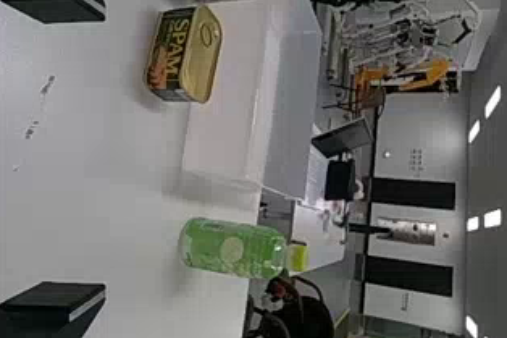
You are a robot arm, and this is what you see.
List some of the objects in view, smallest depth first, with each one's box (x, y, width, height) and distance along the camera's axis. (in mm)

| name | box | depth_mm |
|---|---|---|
| spam can | [145, 5, 78, 99] | 345 |
| green plastic bottle | [179, 218, 108, 62] | 402 |
| computer monitor | [312, 116, 61, 42] | 1433 |
| orange chair | [323, 66, 66, 49] | 4851 |

